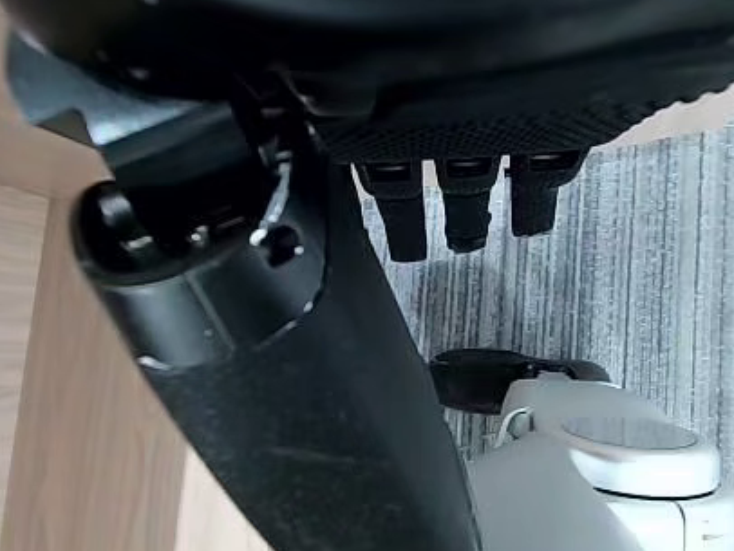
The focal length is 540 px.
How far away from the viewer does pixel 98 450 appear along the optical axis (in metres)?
0.601

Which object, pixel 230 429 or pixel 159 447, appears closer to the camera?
pixel 230 429

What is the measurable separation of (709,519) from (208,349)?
257 mm

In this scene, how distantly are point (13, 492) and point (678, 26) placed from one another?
760 millimetres

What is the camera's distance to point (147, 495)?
22.79 inches

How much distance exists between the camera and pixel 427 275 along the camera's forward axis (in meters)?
0.613

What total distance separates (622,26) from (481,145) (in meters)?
0.025

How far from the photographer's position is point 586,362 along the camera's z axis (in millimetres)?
548

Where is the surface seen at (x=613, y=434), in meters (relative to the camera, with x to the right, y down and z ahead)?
(0.121, 0.078, 0.259)

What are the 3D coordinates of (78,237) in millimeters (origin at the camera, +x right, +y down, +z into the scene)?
(-32, -4, 63)

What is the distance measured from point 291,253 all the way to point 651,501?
0.238 metres

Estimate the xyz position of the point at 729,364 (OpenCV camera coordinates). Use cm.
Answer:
(35.9, 8.8, 51.8)

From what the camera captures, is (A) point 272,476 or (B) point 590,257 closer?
(A) point 272,476

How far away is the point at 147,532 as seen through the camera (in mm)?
575

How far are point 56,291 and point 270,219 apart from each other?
2.207 feet

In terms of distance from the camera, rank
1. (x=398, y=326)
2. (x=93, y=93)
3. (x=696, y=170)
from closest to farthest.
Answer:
(x=93, y=93) → (x=398, y=326) → (x=696, y=170)

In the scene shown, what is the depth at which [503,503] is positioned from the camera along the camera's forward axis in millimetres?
177

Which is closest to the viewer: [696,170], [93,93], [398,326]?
[93,93]

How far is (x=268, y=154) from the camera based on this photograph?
0.062 metres

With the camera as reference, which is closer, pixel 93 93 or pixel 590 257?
pixel 93 93

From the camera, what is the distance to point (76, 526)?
1.961 ft

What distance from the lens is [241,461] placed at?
71 mm
